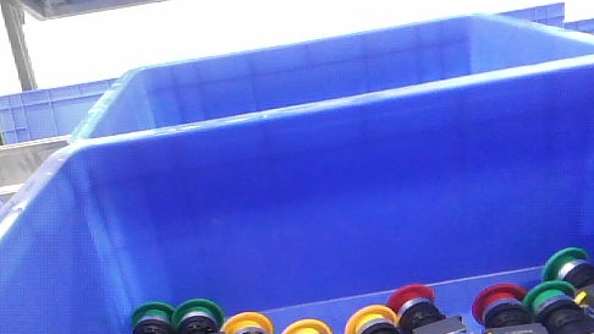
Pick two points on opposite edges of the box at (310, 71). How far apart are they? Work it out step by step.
Physical size ≈ 41.9 cm
Opposite edges: (94, 107), (563, 31)
Apparent size = √((563 - 94)² + (107 - 31)²) = 475 px
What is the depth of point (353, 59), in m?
0.70
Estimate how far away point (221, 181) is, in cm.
42.6
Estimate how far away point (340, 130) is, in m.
0.42
